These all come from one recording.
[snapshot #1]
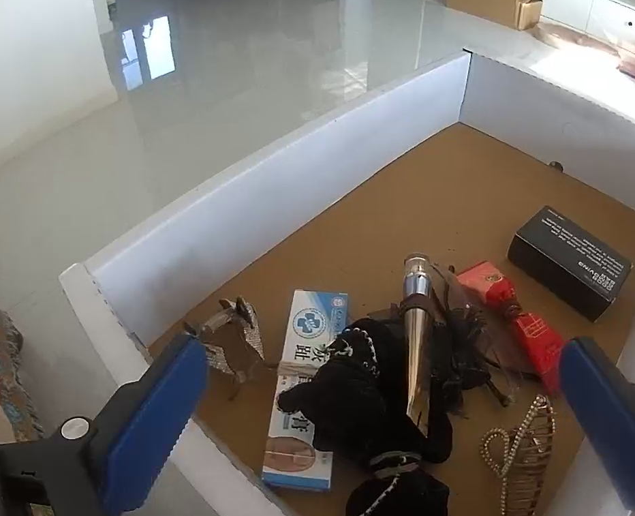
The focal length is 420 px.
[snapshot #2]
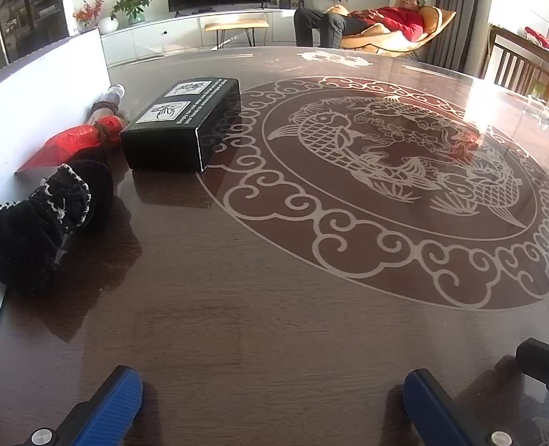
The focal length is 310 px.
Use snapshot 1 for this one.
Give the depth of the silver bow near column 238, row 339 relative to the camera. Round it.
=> 12 in
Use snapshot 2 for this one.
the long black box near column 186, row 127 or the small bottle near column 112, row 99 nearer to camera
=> the long black box
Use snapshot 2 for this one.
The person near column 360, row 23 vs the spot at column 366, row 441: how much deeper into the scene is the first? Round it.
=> 57 in
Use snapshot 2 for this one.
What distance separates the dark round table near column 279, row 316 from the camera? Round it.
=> 5 in
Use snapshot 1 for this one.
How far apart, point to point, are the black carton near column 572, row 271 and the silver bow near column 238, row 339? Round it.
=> 11 in
